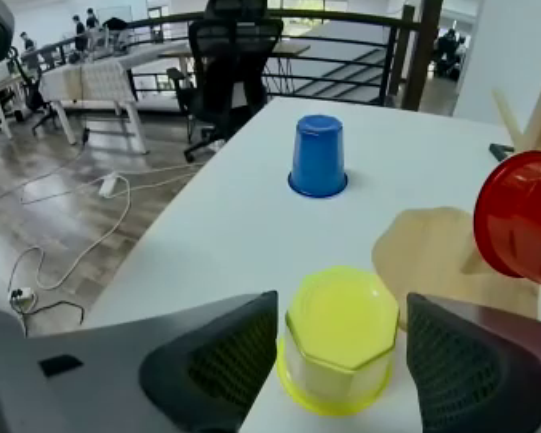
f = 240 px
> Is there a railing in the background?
Yes, there is.
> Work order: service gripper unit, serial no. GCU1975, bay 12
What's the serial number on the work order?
GCU1975
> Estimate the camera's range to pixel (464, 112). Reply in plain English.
Along the camera's viewing axis, pixel (464, 112) is 61.8 cm out.
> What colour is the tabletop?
White.
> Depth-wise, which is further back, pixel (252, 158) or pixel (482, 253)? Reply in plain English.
Comparing pixel (482, 253) and pixel (252, 158), the more distant object is pixel (252, 158).
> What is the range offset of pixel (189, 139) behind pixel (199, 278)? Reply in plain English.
Pixel (189, 139) sits deeper in the scene than pixel (199, 278), by 183.1 cm.
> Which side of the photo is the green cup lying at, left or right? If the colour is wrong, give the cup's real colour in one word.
Red
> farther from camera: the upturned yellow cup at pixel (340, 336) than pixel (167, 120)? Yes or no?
no
